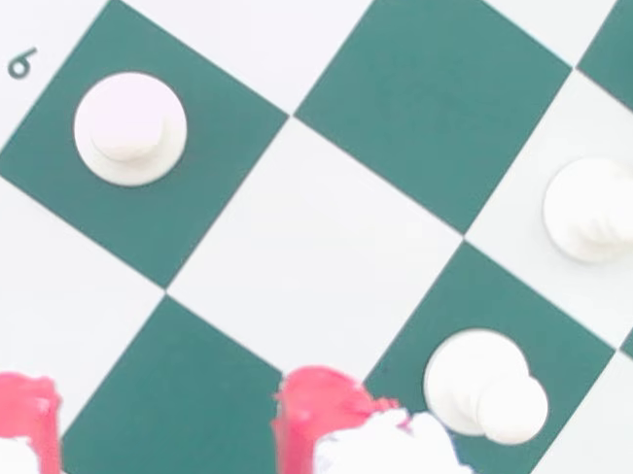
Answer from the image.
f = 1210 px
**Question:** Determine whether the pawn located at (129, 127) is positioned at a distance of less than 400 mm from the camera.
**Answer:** yes

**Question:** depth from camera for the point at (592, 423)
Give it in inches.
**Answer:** The range from the camera to the point at (592, 423) is 8.4 in.

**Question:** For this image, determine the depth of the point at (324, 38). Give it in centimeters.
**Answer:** Seen from the camera, the point at (324, 38) lies at a depth of 20.6 cm.

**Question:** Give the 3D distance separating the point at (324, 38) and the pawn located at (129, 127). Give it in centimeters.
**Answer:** The segment joining the point at (324, 38) and the pawn located at (129, 127) has a length of 3.8 cm.

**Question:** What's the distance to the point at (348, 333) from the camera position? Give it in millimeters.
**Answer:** Along the camera's viewing axis, the point at (348, 333) is 208 mm out.

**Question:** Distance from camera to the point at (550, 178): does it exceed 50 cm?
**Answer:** no

